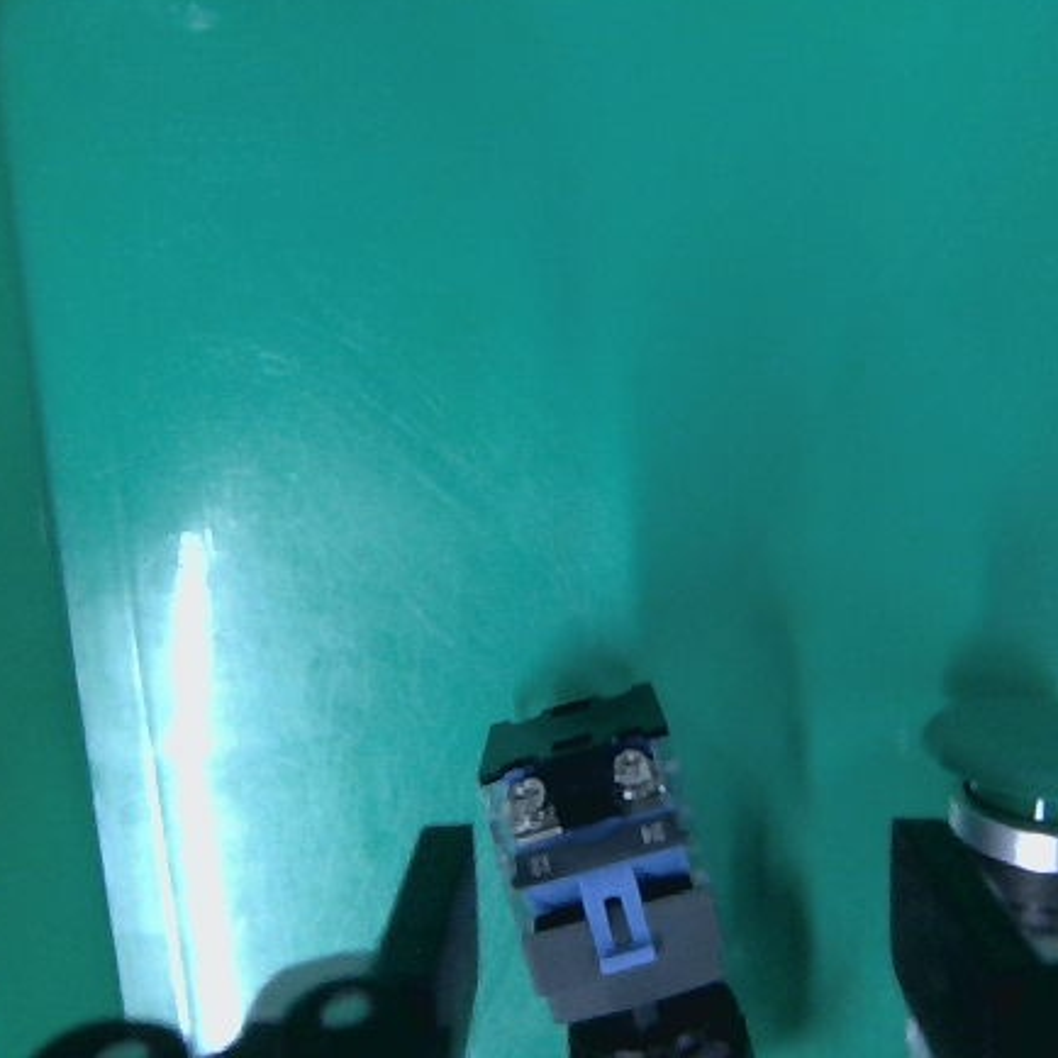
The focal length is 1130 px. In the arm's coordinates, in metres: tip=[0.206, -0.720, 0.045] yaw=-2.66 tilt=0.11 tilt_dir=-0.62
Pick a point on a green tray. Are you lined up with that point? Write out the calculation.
Green tray: pixel (405, 315)
Where the gripper would land: (680, 880)
Error right in the image ≈ -0.045 m
Error up in the image ≈ 0.086 m
Image right, in the arm's axes = (cos(yaw), sin(yaw)) = (cos(-2.66), sin(-2.66)) = (-0.886, -0.463)
Image up, in the arm's axes = (-sin(yaw), cos(yaw)) = (0.463, -0.886)
Move = error right × image right + error up × image up = -0.045 × (-0.886, -0.463) + 0.086 × (0.463, -0.886) = (0.080, -0.055) m
Goal = tip + move = (0.206, -0.720) + (0.080, -0.055) = (0.286, -0.775) m
Length of the move = √(0.080² + (-0.055)²) = 0.097 m
Lined up (within 0.02 m)? 0.097 ≥ 0.02, so no
